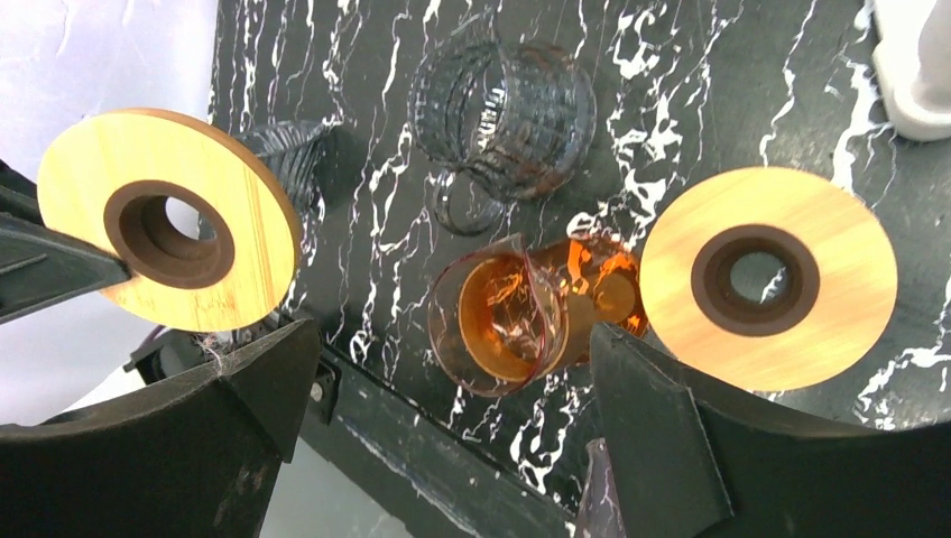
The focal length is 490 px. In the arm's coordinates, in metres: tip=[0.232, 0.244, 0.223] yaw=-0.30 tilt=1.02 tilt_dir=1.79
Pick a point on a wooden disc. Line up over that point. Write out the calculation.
Wooden disc: at (774, 346)
Spot straight below the gripper: (649, 292)
Offset right in the picture ≈ 0.065 m
Offset up in the picture ≈ -0.026 m
Picture right, in the arm's axes = (cos(yaw), sin(yaw)) = (cos(-0.30), sin(-0.30)) = (0.955, -0.296)
Picture up, in the arm's axes = (-sin(yaw), cos(yaw)) = (0.296, 0.955)
Move = offset right × picture right + offset up × picture up = 0.065 × (0.955, -0.296) + (-0.026) × (0.296, 0.955) = (0.054, -0.044) m
Goal = tip + move = (0.232, 0.244) + (0.054, -0.044) = (0.286, 0.200) m
Length of the move = √(0.054² + (-0.044)²) = 0.070 m
Lined up before the move (within 0.02 m)? 0.070 ≥ 0.02, so no
